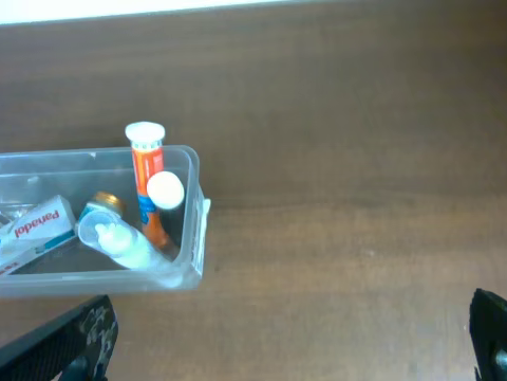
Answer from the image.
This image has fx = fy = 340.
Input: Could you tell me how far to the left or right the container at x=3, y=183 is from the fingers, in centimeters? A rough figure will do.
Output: left: 31 centimeters
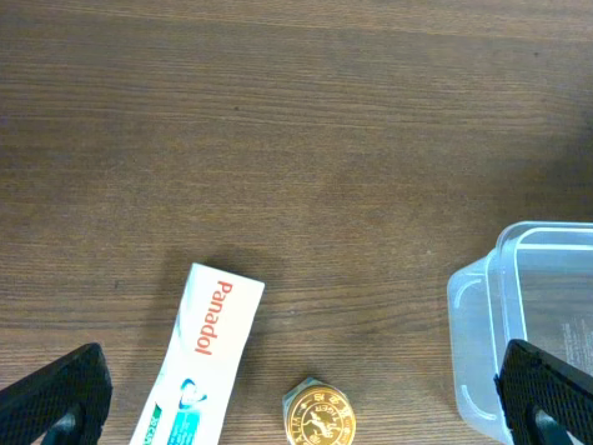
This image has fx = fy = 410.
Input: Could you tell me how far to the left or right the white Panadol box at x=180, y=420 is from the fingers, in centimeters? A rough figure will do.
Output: left: 8 centimeters
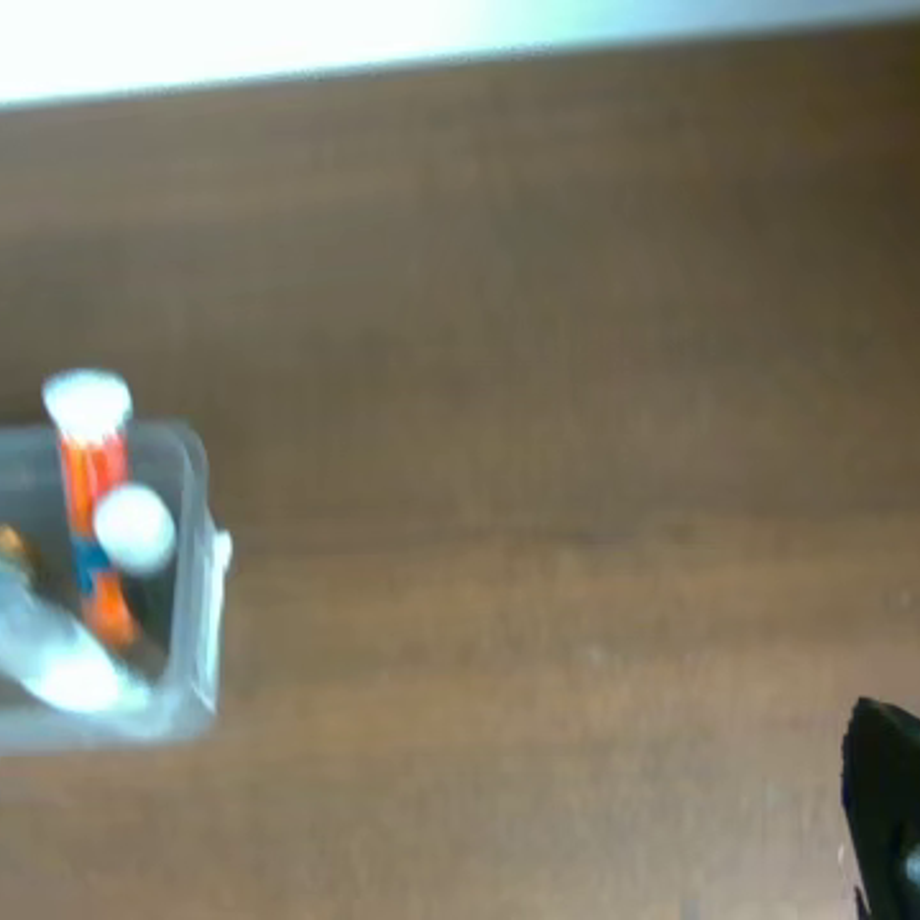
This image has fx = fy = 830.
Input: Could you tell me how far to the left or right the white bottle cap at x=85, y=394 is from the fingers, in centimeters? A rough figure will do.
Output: left: 13 centimeters
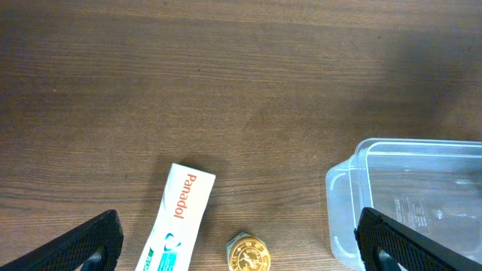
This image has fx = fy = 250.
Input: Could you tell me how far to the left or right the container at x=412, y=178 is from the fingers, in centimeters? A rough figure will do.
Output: right: 23 centimeters
